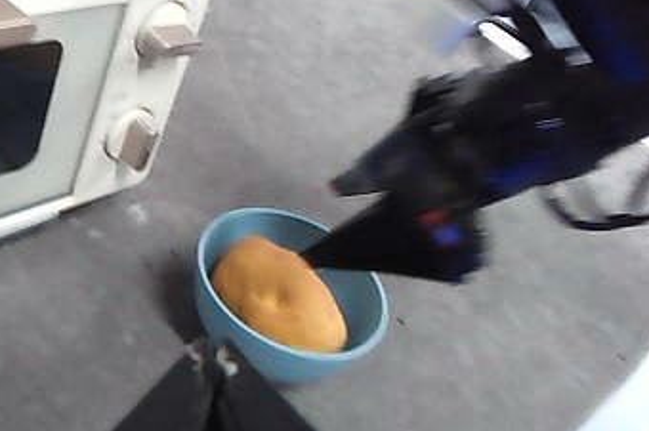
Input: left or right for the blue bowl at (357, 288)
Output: right
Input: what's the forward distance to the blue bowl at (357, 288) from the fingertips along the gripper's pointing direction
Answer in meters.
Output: about 0.382 meters
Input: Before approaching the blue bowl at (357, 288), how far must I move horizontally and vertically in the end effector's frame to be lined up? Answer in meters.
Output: 0.090 meters right, 0.175 meters down
